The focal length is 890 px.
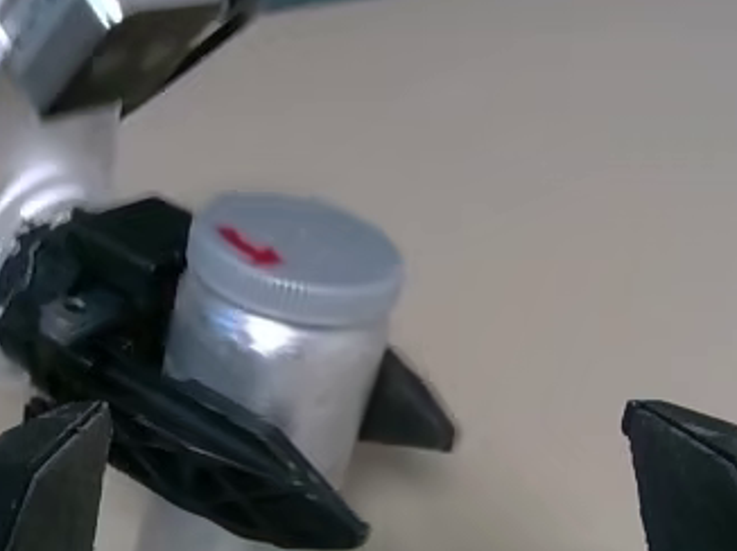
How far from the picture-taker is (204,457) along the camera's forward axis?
18.9 centimetres

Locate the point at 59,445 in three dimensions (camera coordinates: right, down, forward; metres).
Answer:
(-0.037, 0.020, 0.101)

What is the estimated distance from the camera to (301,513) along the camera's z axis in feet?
0.62

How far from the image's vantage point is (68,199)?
0.24m

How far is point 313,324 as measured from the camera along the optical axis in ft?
0.59

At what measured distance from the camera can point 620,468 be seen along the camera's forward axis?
1.050 feet

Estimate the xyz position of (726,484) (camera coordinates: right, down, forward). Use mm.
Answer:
(40, 23, 100)

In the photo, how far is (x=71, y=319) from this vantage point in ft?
0.68

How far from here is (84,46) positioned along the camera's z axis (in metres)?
0.21

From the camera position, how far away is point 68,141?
238 mm

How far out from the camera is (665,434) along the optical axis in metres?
0.12
